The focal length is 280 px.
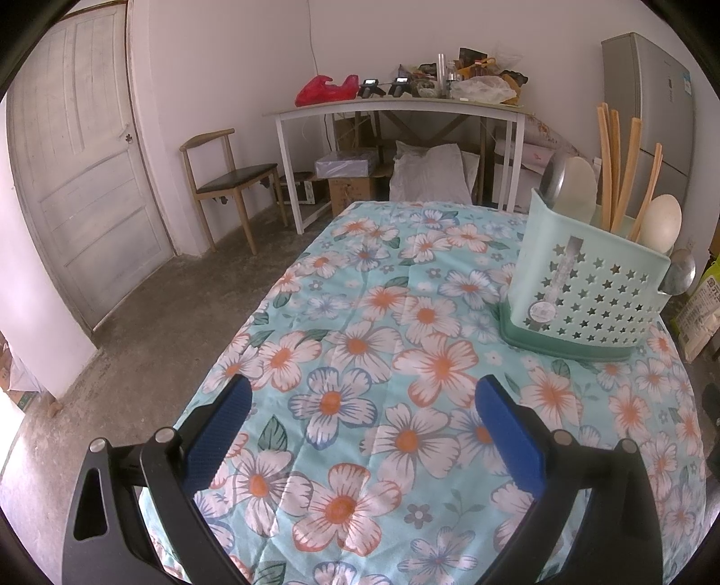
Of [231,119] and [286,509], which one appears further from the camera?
[231,119]

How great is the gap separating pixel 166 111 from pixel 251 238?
0.953 m

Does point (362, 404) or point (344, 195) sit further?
point (344, 195)

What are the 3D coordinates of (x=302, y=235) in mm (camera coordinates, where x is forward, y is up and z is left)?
(1554, 393, 337)

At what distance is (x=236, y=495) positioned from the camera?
15.0 cm

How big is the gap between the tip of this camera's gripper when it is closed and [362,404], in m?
0.087

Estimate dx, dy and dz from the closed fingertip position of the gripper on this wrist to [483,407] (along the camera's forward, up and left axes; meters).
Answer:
(-0.030, -0.008, -0.051)

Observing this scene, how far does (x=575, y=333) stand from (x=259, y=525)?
0.314m

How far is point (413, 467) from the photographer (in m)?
0.163

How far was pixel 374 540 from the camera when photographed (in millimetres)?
127

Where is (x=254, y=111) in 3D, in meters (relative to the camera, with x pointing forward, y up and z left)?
(1.518, 1.367, 0.752)

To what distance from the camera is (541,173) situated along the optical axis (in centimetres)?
140.8

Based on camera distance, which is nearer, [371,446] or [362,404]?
[371,446]

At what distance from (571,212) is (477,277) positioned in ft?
0.494

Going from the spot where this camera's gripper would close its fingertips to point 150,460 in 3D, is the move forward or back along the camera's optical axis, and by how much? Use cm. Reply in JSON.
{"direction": "back", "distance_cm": 8.0}

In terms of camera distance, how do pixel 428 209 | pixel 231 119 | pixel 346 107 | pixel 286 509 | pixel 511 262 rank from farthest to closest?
pixel 231 119, pixel 346 107, pixel 428 209, pixel 511 262, pixel 286 509

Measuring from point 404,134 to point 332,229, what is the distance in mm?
1810

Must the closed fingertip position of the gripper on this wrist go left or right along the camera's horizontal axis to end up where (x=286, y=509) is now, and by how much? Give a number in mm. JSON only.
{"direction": "left", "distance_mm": 50}

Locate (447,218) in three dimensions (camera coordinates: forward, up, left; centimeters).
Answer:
(40.9, 13.4, -13.8)

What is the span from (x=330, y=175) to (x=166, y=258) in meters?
1.199

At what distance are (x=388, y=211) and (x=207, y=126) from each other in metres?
1.544

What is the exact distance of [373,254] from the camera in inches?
14.75

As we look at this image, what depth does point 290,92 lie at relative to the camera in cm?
173.9

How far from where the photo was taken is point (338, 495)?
152 mm

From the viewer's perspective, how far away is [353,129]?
164.1 cm

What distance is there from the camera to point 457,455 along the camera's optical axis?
167mm

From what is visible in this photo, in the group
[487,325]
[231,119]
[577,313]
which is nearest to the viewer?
[577,313]
